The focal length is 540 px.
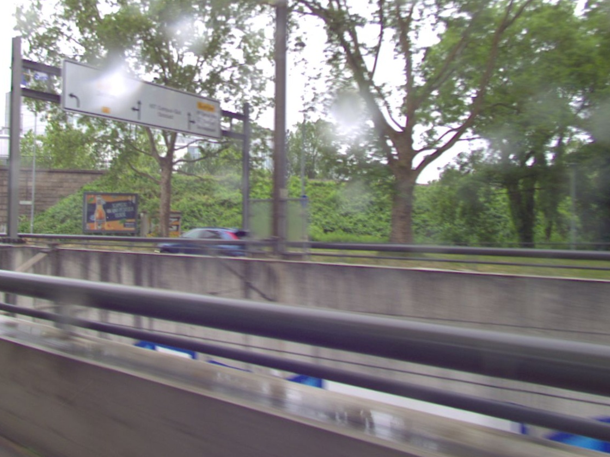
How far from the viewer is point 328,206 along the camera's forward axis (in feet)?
166

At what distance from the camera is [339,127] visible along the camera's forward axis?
29.2m

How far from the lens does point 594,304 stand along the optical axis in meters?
8.66

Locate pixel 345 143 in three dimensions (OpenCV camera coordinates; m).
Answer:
(1.96, -4.24, 28.57)

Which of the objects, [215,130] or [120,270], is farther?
[215,130]

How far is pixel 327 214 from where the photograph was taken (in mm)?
49101

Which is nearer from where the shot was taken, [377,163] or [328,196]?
[377,163]

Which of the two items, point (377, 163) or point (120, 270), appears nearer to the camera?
point (120, 270)

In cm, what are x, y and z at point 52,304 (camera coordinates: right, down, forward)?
(-778, 232, 1584)

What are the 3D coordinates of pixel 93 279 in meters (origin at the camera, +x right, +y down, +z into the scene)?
(-5.97, 1.43, 14.70)

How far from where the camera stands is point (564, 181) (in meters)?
32.5

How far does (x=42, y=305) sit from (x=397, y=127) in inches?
652

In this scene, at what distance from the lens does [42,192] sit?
44.7 metres

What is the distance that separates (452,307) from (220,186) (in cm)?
4175

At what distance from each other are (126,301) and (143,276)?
0.95 meters

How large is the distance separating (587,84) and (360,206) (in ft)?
68.6

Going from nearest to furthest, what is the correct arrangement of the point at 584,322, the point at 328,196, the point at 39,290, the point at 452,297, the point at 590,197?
the point at 584,322, the point at 452,297, the point at 39,290, the point at 590,197, the point at 328,196

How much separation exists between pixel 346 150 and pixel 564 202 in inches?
470

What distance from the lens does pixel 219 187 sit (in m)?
49.2

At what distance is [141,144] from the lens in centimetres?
3876

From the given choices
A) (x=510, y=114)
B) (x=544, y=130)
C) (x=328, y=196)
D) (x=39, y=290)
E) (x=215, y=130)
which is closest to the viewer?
(x=39, y=290)

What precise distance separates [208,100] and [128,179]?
15979 mm

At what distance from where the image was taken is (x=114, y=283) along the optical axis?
14.3m
